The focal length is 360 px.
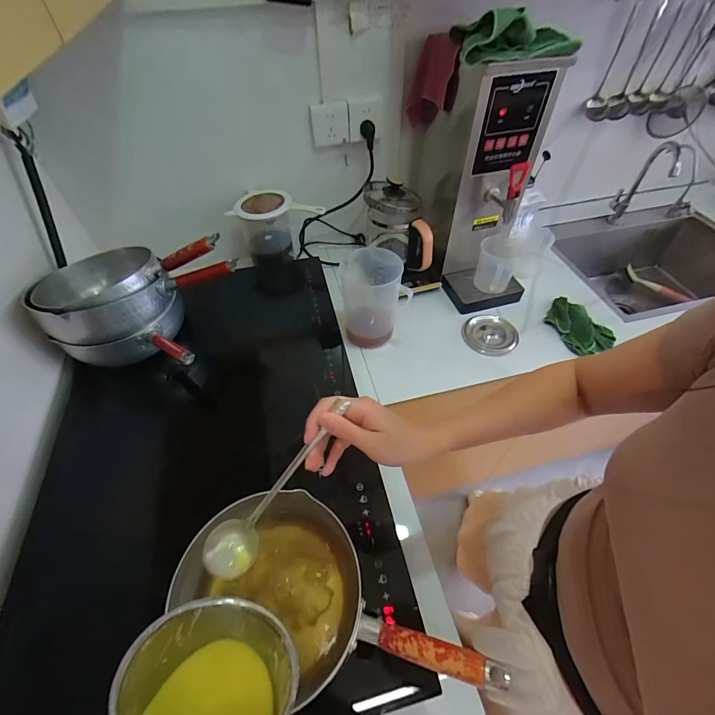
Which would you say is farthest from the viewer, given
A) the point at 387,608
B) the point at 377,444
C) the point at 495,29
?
the point at 495,29

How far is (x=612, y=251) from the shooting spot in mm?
1401

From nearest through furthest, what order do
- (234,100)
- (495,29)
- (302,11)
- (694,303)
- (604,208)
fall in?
(495,29)
(302,11)
(234,100)
(694,303)
(604,208)

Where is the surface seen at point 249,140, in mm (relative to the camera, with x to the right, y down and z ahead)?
(-298, -598, 993)

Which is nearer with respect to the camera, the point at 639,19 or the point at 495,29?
the point at 495,29

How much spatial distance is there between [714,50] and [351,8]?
1069mm

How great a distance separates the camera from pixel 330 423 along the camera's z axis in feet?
1.15

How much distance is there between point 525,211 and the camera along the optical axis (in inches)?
39.63

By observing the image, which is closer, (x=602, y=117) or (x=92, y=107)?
(x=92, y=107)

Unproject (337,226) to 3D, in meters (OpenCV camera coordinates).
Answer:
(-0.062, -0.409, 1.121)

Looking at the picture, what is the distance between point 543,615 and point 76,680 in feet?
2.06

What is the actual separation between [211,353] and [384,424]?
2.145 feet

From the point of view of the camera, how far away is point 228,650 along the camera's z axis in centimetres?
34.7

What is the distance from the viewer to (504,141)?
2.518 feet

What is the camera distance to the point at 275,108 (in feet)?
2.80

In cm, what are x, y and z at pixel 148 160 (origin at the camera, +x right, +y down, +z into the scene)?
(-59.8, -56.4, 103.0)

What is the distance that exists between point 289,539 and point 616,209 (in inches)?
56.52

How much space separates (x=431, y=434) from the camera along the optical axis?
1.197ft

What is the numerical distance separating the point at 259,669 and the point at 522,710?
0.32 metres

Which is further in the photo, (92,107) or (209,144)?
(209,144)

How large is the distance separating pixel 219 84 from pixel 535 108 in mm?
699

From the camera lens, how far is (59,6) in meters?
0.70

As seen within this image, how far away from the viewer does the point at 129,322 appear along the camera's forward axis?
67.8cm
